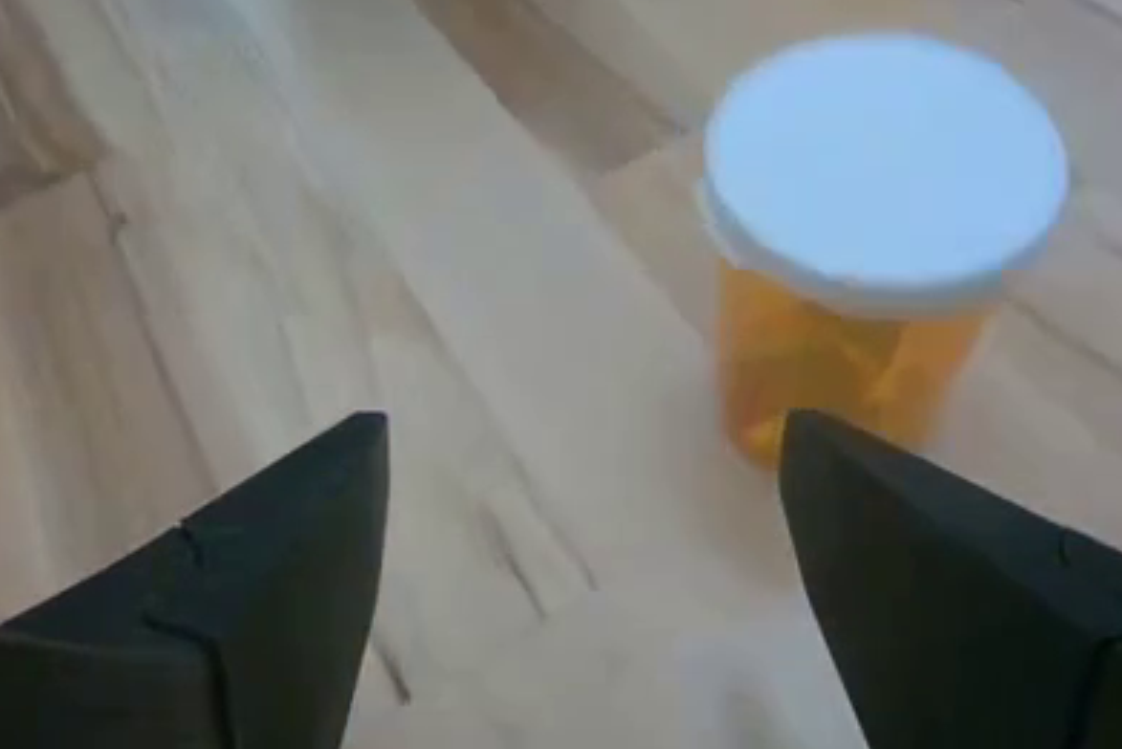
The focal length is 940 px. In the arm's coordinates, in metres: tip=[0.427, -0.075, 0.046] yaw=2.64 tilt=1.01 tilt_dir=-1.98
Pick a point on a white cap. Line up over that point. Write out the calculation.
White cap: at (888, 170)
Going straight down, the gripper lands at: (616, 611)
Gap right in the image ≈ 0.040 m
Gap up in the image ≈ 0.032 m
Image right, in the arm's axes = (cos(yaw), sin(yaw)) = (cos(2.64), sin(2.64)) = (-0.877, 0.481)
Image up, in the arm's axes = (-sin(yaw), cos(yaw)) = (-0.481, -0.877)
Move = gap right × image right + gap up × image up = 0.040 × (-0.877, 0.481) + 0.032 × (-0.481, -0.877) = (-0.050, -0.009) m
Goal = tip + move = (0.427, -0.075) + (-0.050, -0.009) = (0.377, -0.084) m
Distance to move = √((-0.050)² + (-0.009)²) = 0.051 m
Lined up before moving (within 0.02 m)? 0.051 ≥ 0.02, so no
